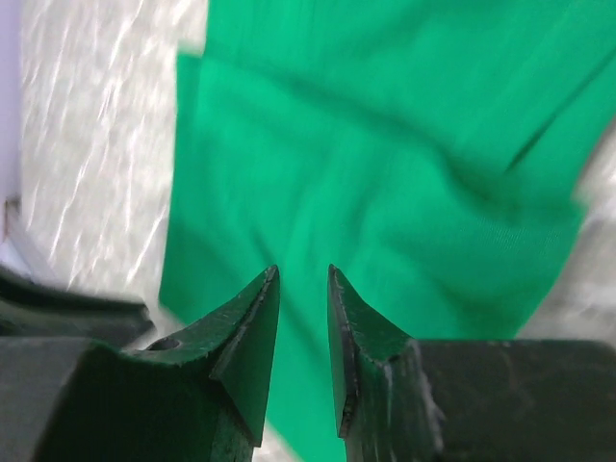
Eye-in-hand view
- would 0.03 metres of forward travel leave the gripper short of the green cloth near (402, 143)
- Yes.
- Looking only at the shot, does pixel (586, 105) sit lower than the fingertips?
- No.
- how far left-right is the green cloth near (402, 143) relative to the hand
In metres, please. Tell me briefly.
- Approximately 0.045 metres to the right.
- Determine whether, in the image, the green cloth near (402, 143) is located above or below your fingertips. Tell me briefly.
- In the image, the green cloth near (402, 143) is above the fingertips.
